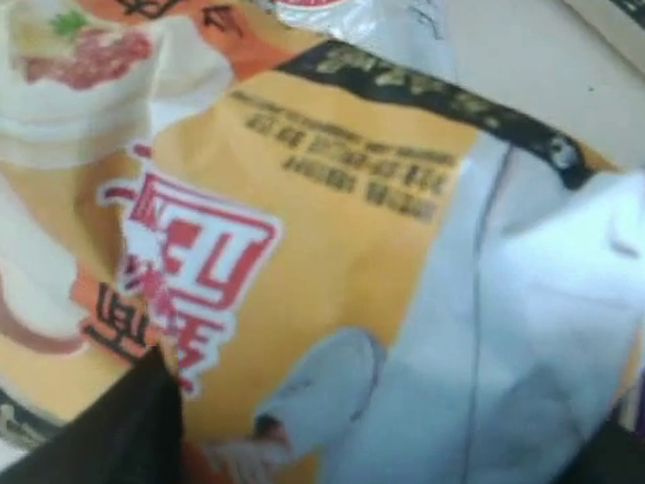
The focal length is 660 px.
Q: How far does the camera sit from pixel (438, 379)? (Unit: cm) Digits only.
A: 7.6
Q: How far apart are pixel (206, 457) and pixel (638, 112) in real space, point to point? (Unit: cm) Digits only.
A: 14.6
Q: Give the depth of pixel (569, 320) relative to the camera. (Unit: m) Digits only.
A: 0.075
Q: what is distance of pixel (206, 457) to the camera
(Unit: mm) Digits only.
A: 84
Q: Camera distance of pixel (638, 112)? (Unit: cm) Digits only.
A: 17.3
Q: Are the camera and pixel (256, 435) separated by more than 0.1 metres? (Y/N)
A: N
